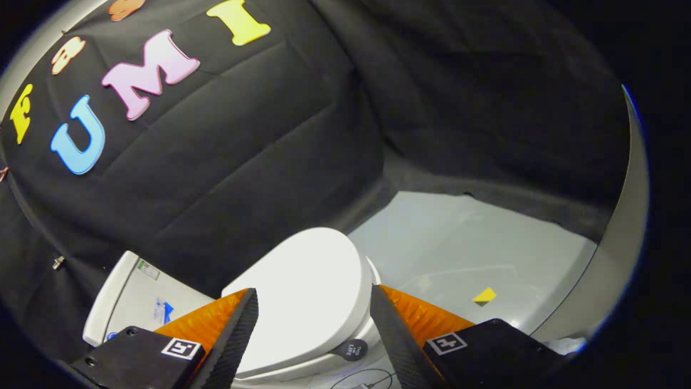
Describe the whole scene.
A wide-angle view looks down on a white toilet with its cover closed, standing on a pale grey floor. Dark cloth hangs behind it with colourful letters attached, and a small yellow piece lies on the floor. Two gripper fingers with orange and black parts reach in from the bottom edge.
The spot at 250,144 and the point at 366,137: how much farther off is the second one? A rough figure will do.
Roughly 8 inches farther from the camera.
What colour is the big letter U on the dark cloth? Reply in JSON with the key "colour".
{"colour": "light blue"}
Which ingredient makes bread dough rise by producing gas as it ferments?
Yeast
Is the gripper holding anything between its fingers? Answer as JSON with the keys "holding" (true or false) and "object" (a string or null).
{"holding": false, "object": null}
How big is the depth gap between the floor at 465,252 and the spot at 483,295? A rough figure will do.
About 6 inches further away.
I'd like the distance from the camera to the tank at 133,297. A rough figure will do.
It's 12 inches away.
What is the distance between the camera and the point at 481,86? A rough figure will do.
It's about 21 inches away.
